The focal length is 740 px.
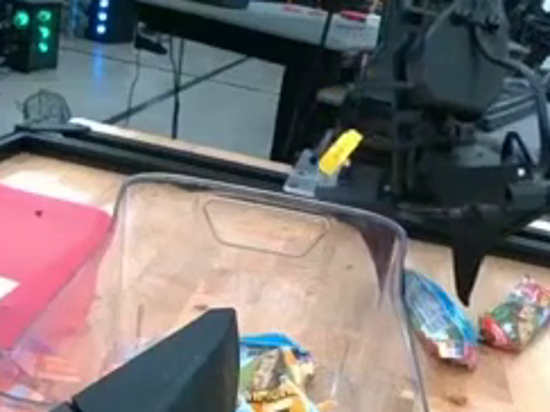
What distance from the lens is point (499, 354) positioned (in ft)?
1.759

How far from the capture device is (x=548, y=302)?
608mm

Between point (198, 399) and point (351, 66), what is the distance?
1.060 m

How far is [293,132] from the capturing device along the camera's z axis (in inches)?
45.63

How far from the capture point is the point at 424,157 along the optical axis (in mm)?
518

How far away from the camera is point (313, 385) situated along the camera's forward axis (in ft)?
1.421

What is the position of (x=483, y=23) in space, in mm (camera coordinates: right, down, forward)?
(139, -121, 474)

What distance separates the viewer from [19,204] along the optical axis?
497 mm

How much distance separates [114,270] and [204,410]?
1.229 ft

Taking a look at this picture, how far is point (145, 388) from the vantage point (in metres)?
0.079

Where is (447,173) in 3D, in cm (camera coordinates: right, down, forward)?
(12.2, -2.3, 51.0)

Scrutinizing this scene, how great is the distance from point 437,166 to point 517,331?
0.488 ft

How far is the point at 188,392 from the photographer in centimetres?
8.1

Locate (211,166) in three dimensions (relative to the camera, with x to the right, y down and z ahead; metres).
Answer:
(-0.068, -0.044, 0.823)

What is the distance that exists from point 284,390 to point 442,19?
256 millimetres

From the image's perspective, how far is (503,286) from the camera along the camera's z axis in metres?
0.670
